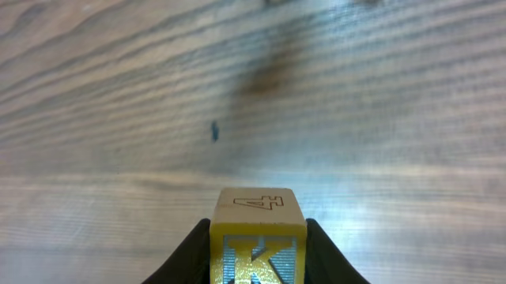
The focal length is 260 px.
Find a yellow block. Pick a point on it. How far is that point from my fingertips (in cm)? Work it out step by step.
Where the fingertips would meet: pixel (251, 233), depth ≈ 9.5 cm
Yellow block: pixel (258, 231), depth ≈ 8.1 cm
Ahead = object depth - fingertip depth = 8.1 - 9.5 = -1.4 cm
Right of the fingertips ≈ 0.3 cm
Down from the fingertips ≈ -0.6 cm
Distance = √(ahead² + right² + down²) = √((-1.4)² + 0.3² + (-0.6)²) = 1.6 cm
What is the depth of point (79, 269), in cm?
24.6
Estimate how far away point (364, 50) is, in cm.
14.2
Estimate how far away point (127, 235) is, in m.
0.22
